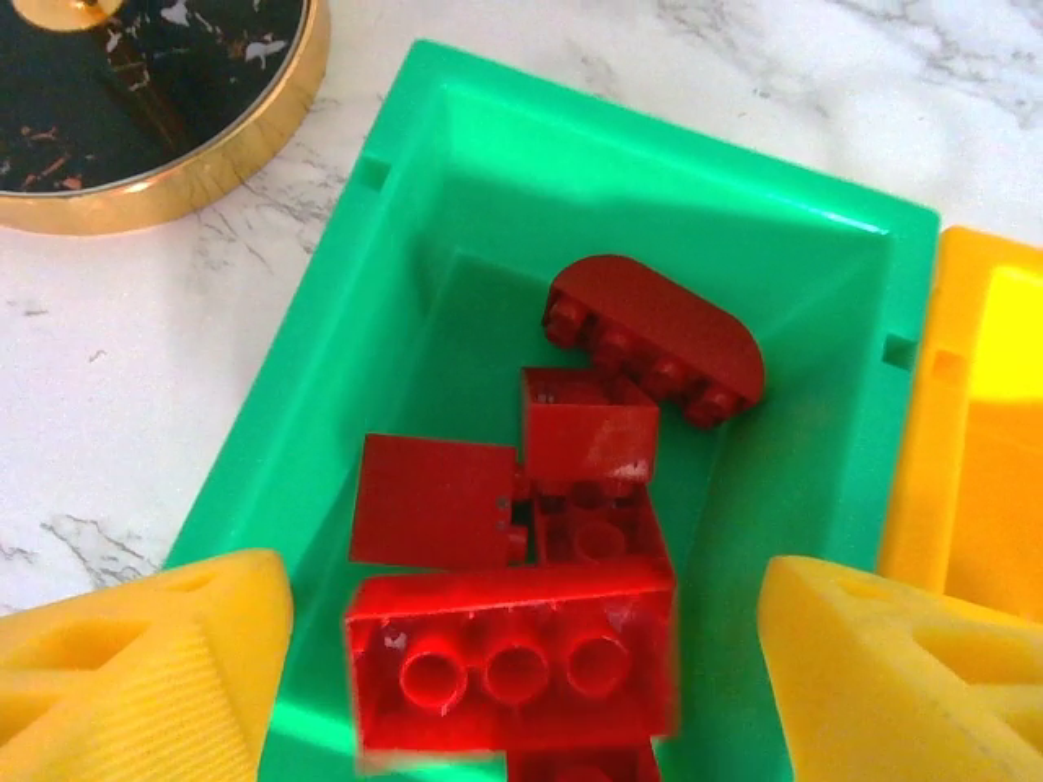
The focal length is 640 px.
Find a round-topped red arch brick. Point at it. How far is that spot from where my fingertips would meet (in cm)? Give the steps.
Where the fingertips would meet: at (525, 587), depth ≈ 9.5 cm
Round-topped red arch brick: at (652, 334), depth ≈ 17.0 cm
Ahead = object depth - fingertip depth = 17.0 - 9.5 = 7.5 cm
Right of the fingertips ≈ 3.4 cm
Down from the fingertips ≈ -4.4 cm
Total distance = √(ahead² + right² + down²) = √(7.5² + 3.4² + (-4.4)²) = 9.3 cm
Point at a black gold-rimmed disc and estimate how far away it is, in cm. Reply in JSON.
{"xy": [147, 82], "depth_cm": 19.7}
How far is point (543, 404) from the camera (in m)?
0.154
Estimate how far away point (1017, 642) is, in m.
0.067
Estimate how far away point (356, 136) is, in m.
0.219
